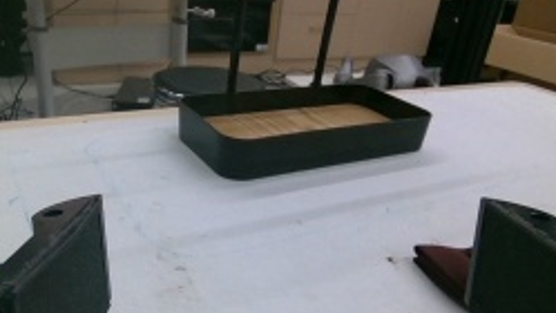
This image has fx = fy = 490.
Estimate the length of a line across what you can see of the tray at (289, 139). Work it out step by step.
Real size ≈ 20.1 cm
Opposite edges: (182, 139), (427, 122)
Size in the image = √((427 - 182)² + (139 - 122)²) = 246 px
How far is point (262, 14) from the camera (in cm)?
287.1
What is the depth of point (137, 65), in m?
2.596
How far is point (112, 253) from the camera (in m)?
0.252
